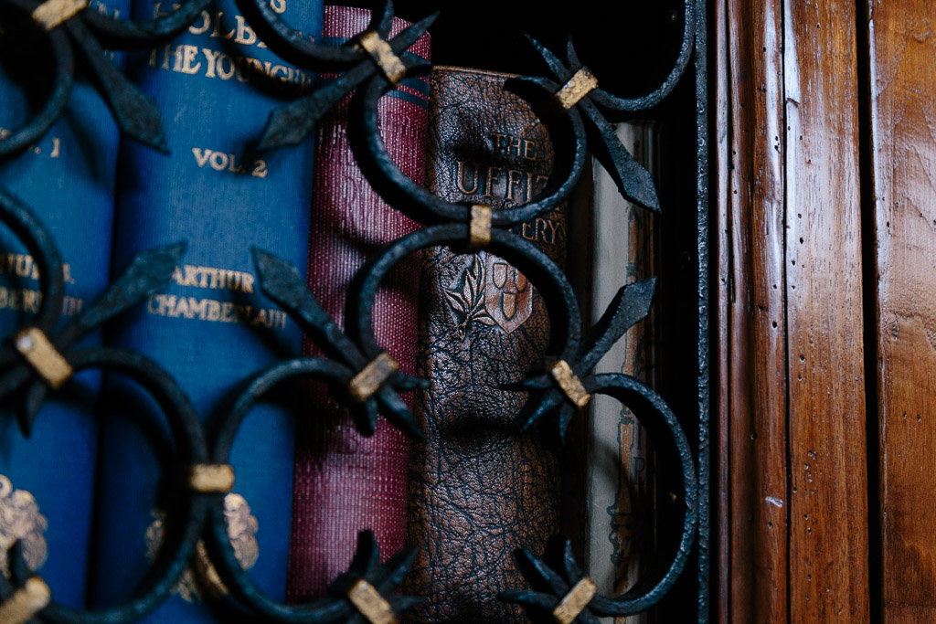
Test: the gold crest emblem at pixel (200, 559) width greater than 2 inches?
no
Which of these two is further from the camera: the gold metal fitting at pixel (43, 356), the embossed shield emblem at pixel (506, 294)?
the embossed shield emblem
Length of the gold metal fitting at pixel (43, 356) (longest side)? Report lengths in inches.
about 0.8 inches
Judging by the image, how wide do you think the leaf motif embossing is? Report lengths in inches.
about 0.6 inches
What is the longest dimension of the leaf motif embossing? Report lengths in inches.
about 1.2 inches
